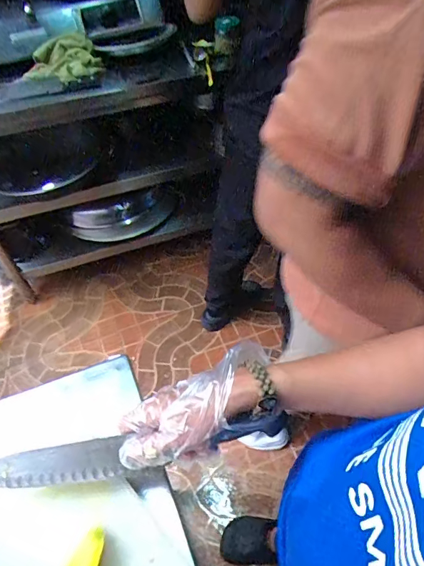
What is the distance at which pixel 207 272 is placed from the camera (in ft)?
5.14

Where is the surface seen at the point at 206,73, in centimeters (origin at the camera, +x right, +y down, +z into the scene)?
(-1.3, -50.6, 98.5)

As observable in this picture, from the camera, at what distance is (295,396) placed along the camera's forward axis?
36.9 centimetres

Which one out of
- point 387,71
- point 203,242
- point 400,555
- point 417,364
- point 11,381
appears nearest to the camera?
point 400,555

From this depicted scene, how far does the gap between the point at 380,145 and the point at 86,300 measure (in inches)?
52.48

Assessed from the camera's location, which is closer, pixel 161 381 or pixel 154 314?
pixel 161 381

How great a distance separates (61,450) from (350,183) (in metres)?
0.36

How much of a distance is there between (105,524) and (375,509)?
0.911ft

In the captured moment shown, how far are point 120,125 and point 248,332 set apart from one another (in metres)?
0.79

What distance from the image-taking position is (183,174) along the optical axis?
1.24 metres

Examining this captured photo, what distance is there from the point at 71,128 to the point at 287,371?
0.96 m

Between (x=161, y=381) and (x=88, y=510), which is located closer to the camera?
(x=88, y=510)

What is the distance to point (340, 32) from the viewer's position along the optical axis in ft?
0.93

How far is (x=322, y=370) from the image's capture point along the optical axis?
360 millimetres

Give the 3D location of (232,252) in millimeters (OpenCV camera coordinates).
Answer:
(75, -112, 1500)

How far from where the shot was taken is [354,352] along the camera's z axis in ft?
1.21

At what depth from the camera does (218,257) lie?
1551mm

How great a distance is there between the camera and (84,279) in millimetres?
1512

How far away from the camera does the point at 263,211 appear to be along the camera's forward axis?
1.370ft

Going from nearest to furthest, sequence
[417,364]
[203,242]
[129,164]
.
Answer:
[417,364]
[129,164]
[203,242]

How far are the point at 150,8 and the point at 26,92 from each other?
0.34 m

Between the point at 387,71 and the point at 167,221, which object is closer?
the point at 387,71

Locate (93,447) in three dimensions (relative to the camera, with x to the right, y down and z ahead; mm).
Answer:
(-114, 159, 395)
